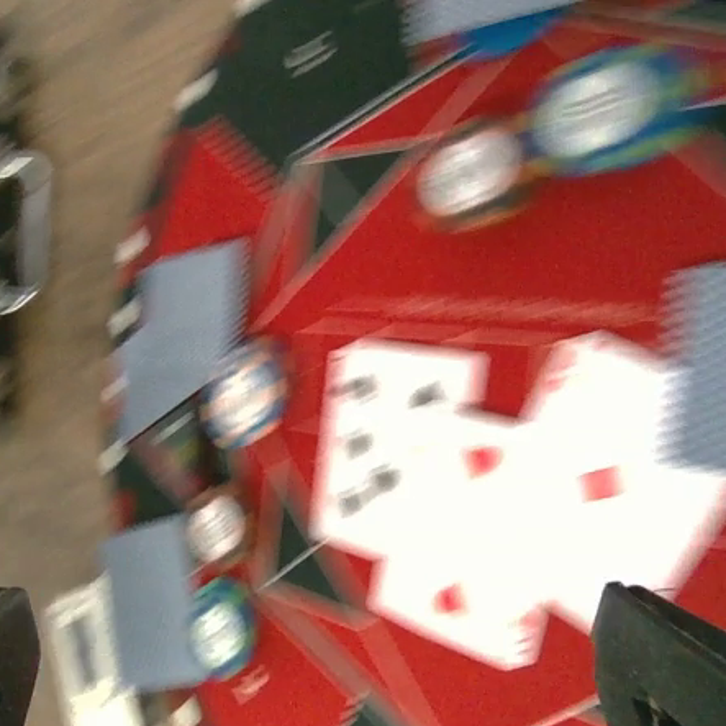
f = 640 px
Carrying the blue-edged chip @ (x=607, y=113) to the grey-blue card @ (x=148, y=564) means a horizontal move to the left in the frame.
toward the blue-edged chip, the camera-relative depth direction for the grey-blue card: closer
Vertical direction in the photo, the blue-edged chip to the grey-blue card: down.
